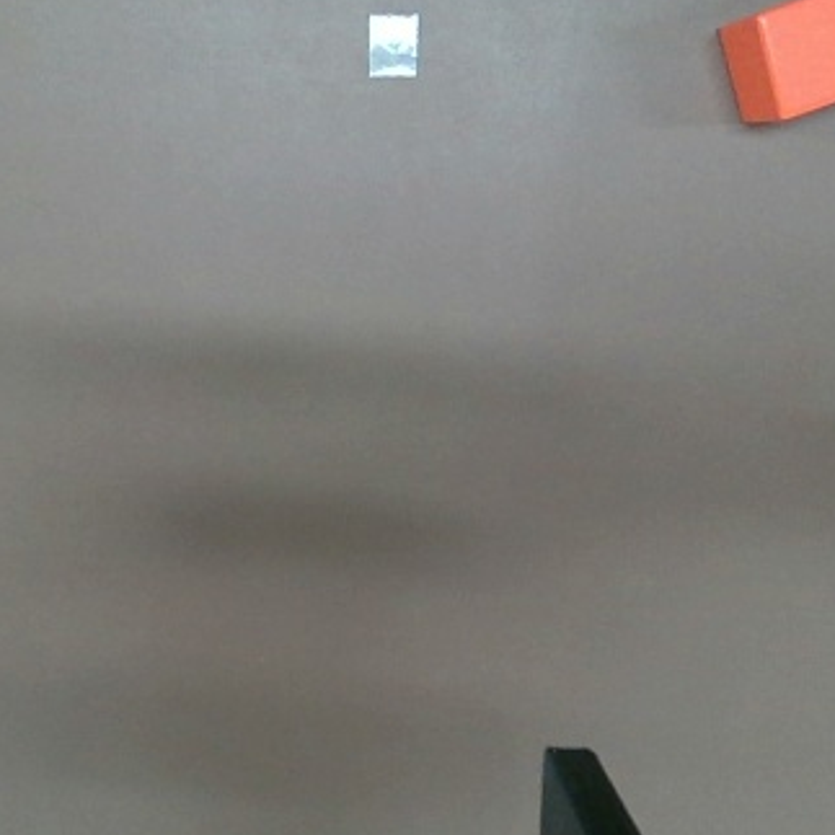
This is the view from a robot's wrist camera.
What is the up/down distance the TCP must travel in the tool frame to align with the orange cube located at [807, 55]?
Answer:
up: 18.8 cm
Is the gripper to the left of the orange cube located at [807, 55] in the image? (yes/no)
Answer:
yes
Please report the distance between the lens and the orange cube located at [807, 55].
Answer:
approximately 44.8 cm
